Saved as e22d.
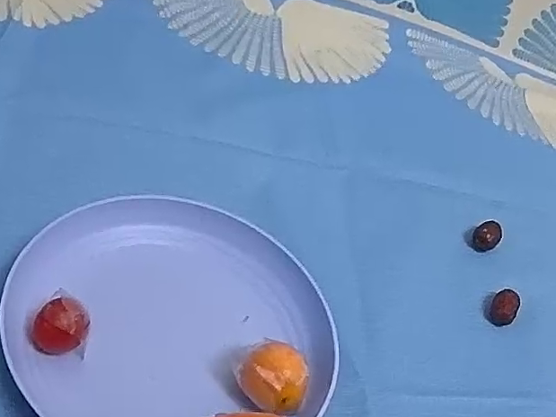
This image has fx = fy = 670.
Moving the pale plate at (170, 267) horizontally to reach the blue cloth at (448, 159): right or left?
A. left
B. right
B. right
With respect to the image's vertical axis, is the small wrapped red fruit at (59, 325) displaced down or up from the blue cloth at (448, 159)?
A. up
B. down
B. down
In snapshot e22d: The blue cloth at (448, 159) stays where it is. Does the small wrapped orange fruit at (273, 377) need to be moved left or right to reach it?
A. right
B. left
A. right
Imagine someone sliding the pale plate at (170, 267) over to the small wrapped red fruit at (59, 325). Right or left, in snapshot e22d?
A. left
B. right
A. left
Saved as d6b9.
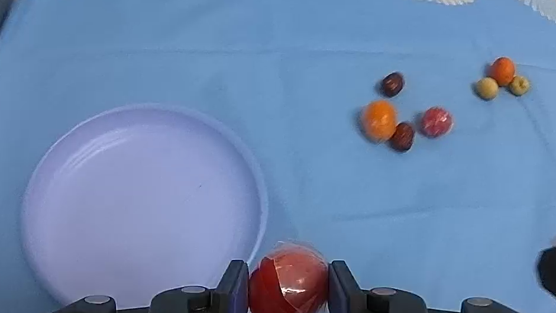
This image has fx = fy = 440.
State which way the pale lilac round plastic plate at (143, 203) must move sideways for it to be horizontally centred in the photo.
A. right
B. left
A. right
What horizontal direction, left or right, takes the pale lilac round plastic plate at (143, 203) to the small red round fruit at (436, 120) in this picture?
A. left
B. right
B. right
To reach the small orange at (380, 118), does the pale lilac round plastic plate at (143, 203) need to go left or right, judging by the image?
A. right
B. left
A. right
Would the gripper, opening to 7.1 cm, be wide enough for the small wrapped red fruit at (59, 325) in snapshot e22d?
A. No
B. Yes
B. Yes
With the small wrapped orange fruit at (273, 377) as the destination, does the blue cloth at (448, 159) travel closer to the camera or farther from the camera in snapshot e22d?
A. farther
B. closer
B. closer
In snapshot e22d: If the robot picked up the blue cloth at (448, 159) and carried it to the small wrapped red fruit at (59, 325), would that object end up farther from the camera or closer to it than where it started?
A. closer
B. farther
A. closer
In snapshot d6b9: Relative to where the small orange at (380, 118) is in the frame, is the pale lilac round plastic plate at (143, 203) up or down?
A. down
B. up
A. down
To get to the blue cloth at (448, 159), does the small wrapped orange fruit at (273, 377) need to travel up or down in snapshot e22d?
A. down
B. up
B. up
